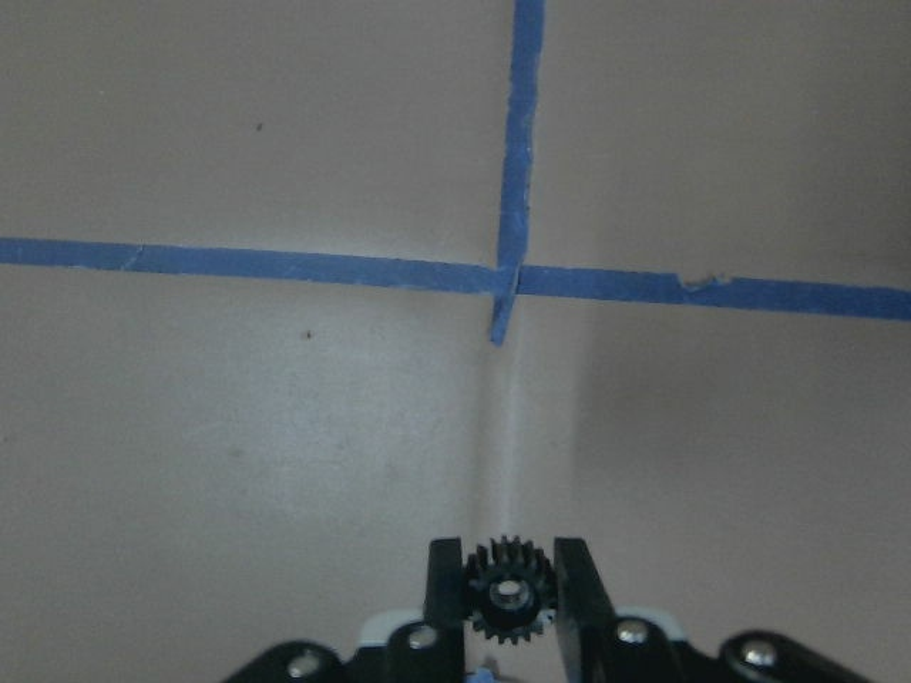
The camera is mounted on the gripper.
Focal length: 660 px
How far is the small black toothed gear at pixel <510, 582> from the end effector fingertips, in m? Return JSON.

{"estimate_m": 0.003}

